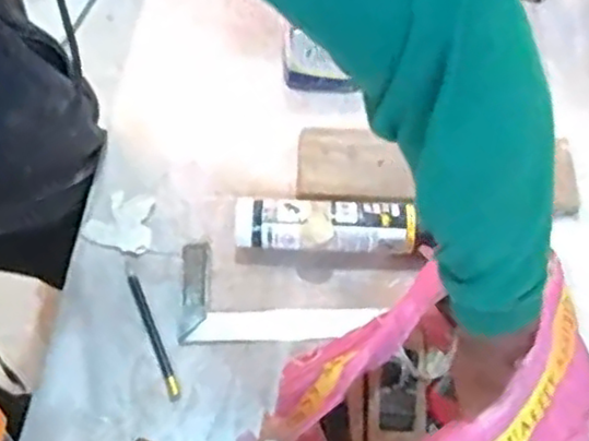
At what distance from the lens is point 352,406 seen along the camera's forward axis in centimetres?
61.3

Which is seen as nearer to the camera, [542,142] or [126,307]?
[542,142]

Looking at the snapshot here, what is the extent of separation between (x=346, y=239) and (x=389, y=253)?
49 millimetres

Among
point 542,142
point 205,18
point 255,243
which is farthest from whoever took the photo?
point 205,18

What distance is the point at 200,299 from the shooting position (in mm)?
710

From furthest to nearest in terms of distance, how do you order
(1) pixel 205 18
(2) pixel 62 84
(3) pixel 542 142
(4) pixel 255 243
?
(1) pixel 205 18, (4) pixel 255 243, (2) pixel 62 84, (3) pixel 542 142

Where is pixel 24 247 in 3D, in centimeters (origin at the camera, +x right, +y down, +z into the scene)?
(-29.5, 2.9, 81.9)

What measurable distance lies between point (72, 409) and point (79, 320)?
8.5cm

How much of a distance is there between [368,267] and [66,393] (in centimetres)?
30.4

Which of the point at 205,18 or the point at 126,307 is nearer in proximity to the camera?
the point at 126,307

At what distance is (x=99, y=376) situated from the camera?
0.679 m

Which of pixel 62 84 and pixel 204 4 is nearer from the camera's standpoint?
pixel 62 84

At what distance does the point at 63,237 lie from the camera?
0.863m

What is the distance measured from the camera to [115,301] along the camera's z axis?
2.339ft

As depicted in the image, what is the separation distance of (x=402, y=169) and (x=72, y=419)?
39.4 centimetres

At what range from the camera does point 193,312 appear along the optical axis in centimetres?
70.7

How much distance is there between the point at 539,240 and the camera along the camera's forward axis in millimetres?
428

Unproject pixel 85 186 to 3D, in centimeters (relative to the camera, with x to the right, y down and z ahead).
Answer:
(-21.7, -3.6, 77.3)

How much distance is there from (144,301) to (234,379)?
11.7 cm

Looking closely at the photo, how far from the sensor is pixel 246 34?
0.921 m

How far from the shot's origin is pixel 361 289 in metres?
0.715

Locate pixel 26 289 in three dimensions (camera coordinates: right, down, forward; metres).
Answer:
(-0.444, 0.114, 1.246)

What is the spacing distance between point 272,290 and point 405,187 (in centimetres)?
16.9
